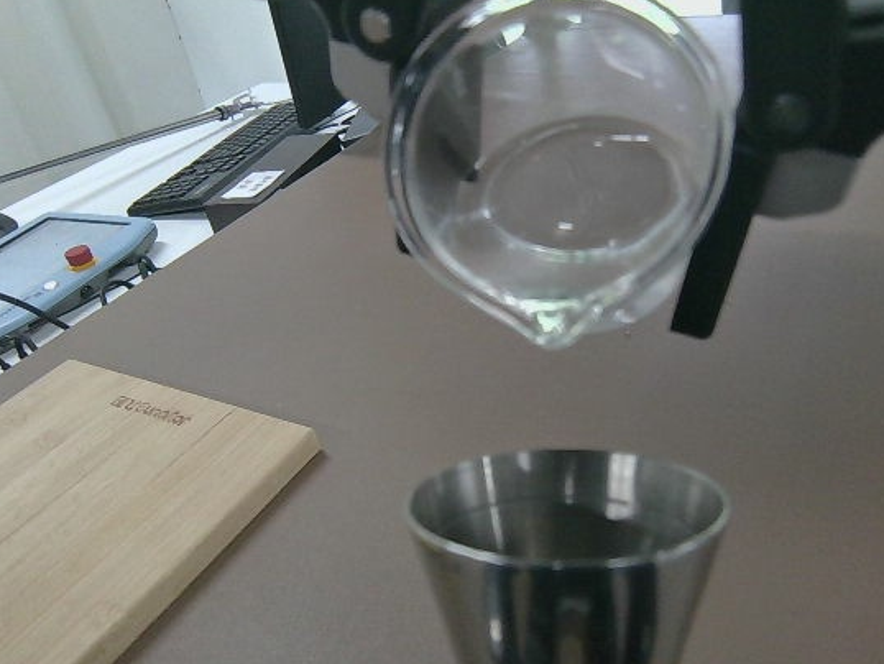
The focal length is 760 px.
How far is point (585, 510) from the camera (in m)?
0.131
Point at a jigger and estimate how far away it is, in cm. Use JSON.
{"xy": [574, 640], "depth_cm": 9.7}
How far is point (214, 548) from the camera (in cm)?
39.7
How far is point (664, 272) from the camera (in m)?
0.153
